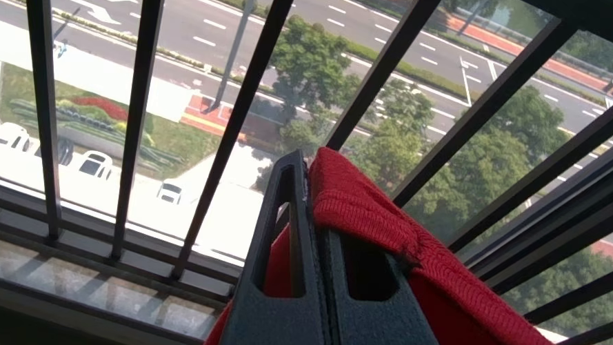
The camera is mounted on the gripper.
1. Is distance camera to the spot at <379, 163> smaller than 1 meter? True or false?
True.
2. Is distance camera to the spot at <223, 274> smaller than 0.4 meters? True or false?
False.
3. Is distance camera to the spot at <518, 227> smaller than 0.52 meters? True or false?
False.
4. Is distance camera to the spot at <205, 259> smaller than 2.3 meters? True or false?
True.
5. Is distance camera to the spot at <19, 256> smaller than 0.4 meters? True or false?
False.
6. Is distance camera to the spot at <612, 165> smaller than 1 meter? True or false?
True.
